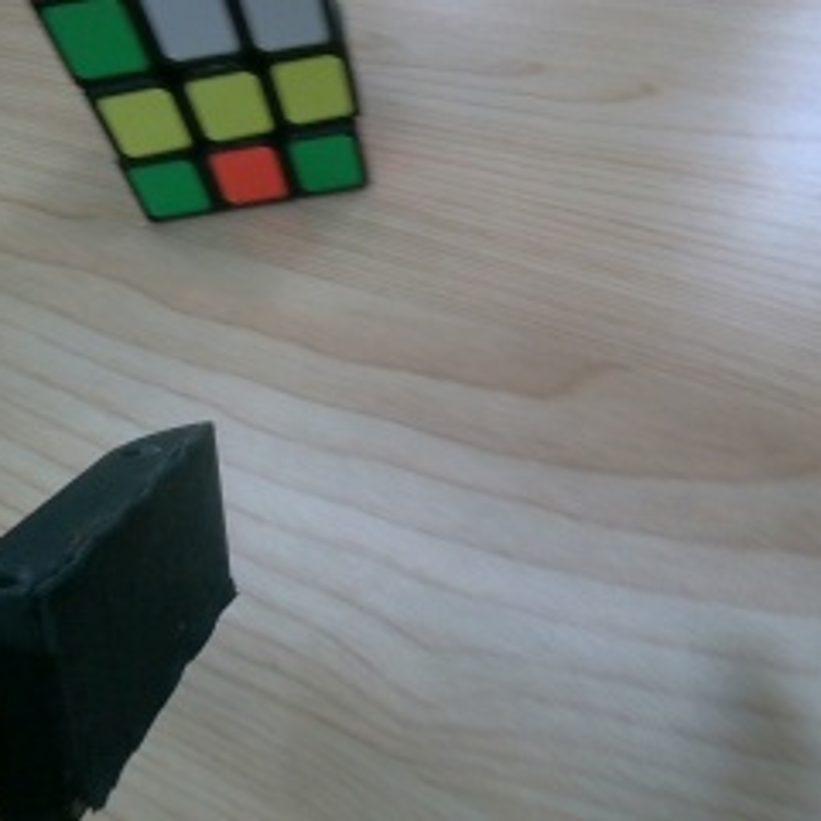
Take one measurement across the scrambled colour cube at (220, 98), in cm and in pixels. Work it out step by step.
True size ≈ 5.4 cm
Edge pixels: (98, 111), (353, 85)
Size in pixels = sqrt((353 - 98)^2 + (111 - 85)^2) = 256 px
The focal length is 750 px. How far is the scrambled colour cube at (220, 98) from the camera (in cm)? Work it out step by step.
Distance = focal length * true size / size in pixels = 750 * 5.4 / 256 = 15.8 cm
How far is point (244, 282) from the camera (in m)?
0.172
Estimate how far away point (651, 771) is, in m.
0.112
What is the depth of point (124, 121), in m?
0.160
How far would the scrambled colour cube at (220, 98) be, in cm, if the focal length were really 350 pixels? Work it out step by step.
Distance = focal length * true size / size in pixels = 350 * 5.4 / 256 = 7.4 cm
